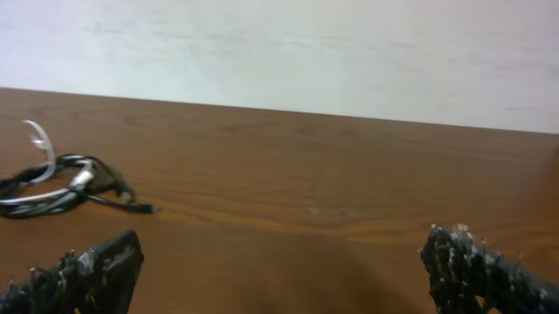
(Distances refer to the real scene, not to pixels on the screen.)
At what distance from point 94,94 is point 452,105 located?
779 millimetres

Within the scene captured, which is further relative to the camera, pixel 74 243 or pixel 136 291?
pixel 74 243

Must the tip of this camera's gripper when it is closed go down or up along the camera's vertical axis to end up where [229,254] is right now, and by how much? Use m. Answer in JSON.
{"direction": "down", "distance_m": 0.067}

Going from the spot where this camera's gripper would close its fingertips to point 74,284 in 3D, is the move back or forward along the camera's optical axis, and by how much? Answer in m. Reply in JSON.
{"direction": "back", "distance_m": 0.026}

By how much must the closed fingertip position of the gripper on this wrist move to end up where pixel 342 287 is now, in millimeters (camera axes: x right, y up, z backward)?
(63, -90, -173)

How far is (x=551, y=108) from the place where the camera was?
564mm

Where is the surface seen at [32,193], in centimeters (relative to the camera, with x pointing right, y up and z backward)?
(-30.9, -4.7, -35.5)

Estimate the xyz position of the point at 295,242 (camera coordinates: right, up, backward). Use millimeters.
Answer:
(21, -95, -311)

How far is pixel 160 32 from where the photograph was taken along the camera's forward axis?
55.7 cm

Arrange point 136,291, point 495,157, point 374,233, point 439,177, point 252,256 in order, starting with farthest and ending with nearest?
1. point 495,157
2. point 439,177
3. point 374,233
4. point 252,256
5. point 136,291

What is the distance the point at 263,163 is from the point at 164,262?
0.21 metres

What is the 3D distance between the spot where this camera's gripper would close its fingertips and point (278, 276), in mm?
198

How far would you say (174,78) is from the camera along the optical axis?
0.60 meters

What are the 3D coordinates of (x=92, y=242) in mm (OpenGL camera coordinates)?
(-196, -91, -297)

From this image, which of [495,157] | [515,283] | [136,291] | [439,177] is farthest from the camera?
[495,157]

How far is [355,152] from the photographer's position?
0.48 meters

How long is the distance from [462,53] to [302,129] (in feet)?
1.09

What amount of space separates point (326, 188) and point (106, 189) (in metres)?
0.29

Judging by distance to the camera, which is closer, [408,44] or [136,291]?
[136,291]

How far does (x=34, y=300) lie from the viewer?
6.0 centimetres

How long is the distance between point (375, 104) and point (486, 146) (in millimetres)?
218

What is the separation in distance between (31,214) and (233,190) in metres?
0.23

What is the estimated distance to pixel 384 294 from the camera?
26.3cm

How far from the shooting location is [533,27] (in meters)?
0.50

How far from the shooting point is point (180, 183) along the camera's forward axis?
1.270 ft

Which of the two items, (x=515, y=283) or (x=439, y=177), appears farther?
(x=439, y=177)

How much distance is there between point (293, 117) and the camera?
1.933 ft
